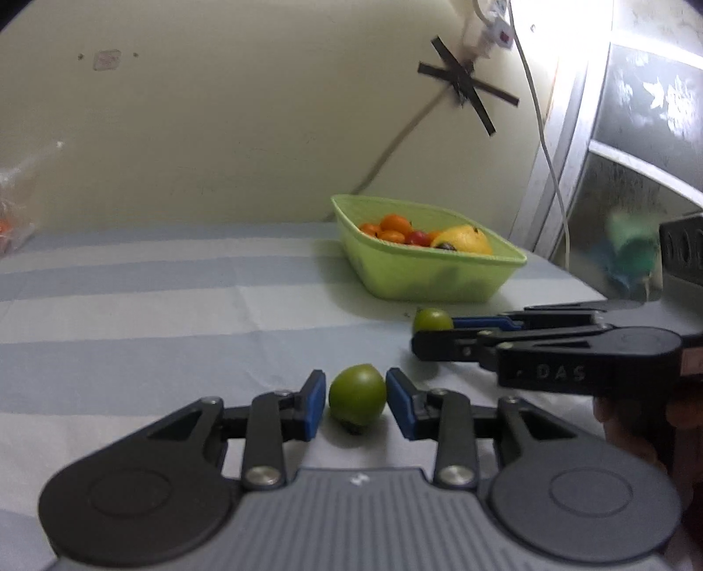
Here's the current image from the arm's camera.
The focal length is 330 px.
Quick one: depth of the green tomato located at (358, 398), in centimeters? Answer in a sentence.
Answer:
The distance between the camera and the green tomato located at (358, 398) comes out to 13.5 centimetres.
Please tell me the depth of the light green basket located at (440, 281) as seen from the camera. Report lengths in centimeters. Answer in a sentence.
Answer:
Measured from the camera, the light green basket located at (440, 281) is 26.5 centimetres away.
Roughly how far is the green tomato located at (358, 398) from the light green basket located at (440, 281) in the actual scene, in centimeters? Answer in a sentence.
Answer:
Measured point to point, the green tomato located at (358, 398) and the light green basket located at (440, 281) are 15.7 centimetres apart.
Quick one: depth of the point at (192, 130), in centimeters? Answer in a sentence.
Answer:
The photo places the point at (192, 130) at a depth of 31.6 centimetres.
I'd like the distance from the camera to the point at (290, 184). Report lengths in centimeters. Answer in a sentence.
Answer:
In this image, the depth of the point at (290, 184) is roughly 41.3 centimetres.
Which of the point at (368, 171) or the point at (185, 319) is the shorter distance from the camera? Answer in a sentence.
Answer:
In this photo, of the point at (368, 171) and the point at (185, 319), the one closer to the camera is the point at (185, 319).
Can you tell if the point at (505, 123) is closer to the camera than the point at (595, 305)? Reply YES or NO.
Answer:
NO
Estimate the true distance between the point at (595, 305) and the point at (192, 130). Report lengths in centimeters. Reply in plain English.
Answer:
Straight-line distance, the point at (595, 305) to the point at (192, 130): 43.1 centimetres.
